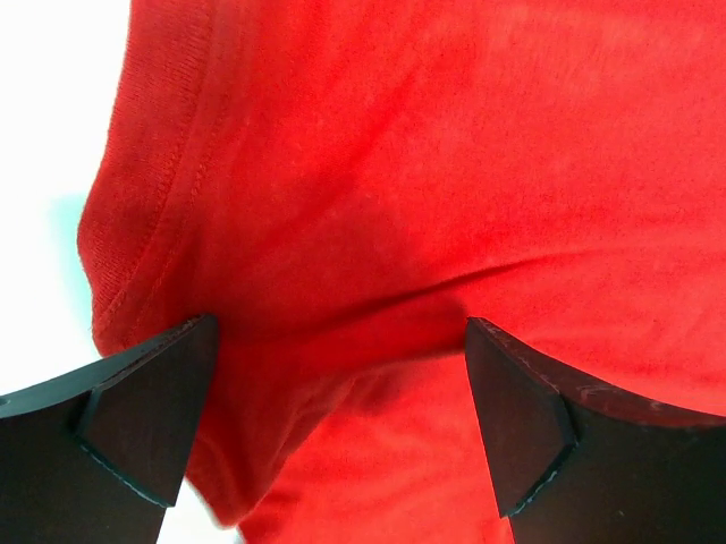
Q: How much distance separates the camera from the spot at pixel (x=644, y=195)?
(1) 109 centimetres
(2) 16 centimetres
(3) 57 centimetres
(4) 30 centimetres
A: (2)
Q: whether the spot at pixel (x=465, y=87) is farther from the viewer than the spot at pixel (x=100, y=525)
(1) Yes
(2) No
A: (1)
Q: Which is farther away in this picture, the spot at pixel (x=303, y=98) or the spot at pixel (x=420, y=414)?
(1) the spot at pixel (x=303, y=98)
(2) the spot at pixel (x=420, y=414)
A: (2)
